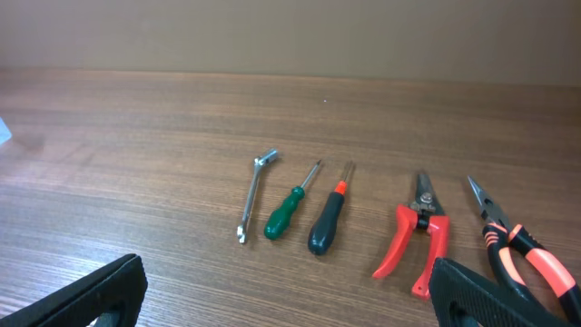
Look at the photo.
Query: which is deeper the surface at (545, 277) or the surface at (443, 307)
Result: surface at (545, 277)
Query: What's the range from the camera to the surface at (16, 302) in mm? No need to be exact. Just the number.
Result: 257
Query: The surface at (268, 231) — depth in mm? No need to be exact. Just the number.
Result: 287
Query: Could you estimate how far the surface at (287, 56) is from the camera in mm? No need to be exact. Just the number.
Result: 597
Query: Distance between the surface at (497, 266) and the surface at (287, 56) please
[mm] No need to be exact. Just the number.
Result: 495
